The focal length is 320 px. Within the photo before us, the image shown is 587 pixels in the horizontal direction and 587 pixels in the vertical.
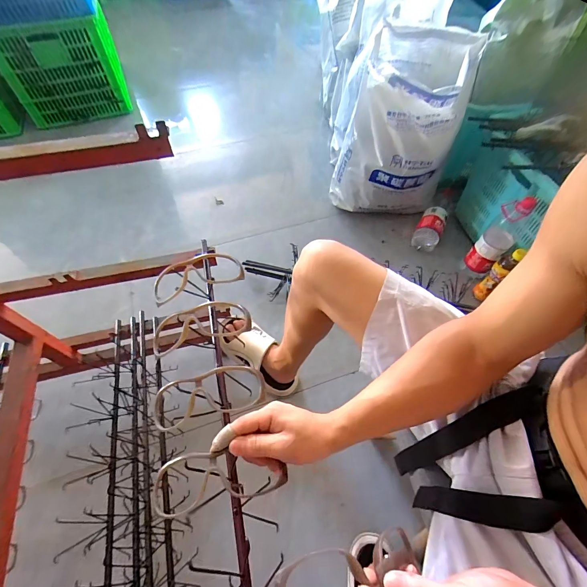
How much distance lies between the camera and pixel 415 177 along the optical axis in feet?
3.30

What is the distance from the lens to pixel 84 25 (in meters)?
1.49

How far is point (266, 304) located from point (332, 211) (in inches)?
19.81

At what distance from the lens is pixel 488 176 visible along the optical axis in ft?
3.42

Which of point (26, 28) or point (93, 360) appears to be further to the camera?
point (26, 28)

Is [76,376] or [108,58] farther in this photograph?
[108,58]

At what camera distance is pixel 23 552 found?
0.60 meters

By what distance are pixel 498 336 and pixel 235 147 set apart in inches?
60.53

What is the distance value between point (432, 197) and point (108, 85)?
65.44 inches

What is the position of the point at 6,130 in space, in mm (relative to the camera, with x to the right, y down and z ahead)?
(-1383, -784, 1535)

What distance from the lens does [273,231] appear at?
1.18 meters

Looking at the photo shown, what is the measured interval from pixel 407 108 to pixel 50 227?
3.770ft

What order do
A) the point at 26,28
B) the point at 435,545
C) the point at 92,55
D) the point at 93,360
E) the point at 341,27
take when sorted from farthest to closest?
1. the point at 341,27
2. the point at 92,55
3. the point at 26,28
4. the point at 93,360
5. the point at 435,545

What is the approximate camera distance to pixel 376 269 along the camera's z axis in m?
0.48

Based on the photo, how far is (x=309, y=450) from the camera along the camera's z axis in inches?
13.48

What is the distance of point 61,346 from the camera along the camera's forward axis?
71.0 cm

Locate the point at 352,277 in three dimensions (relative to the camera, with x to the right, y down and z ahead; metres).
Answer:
(0.087, -0.023, 0.469)

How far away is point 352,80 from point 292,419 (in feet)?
4.79

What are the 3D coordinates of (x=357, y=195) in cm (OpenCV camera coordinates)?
(22.9, -35.5, 114.7)

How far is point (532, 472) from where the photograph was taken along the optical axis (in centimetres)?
34.3

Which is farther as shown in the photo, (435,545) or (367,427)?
(435,545)

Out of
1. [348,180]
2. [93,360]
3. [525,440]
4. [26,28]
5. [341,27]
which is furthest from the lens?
[341,27]

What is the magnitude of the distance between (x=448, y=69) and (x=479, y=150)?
0.28 m
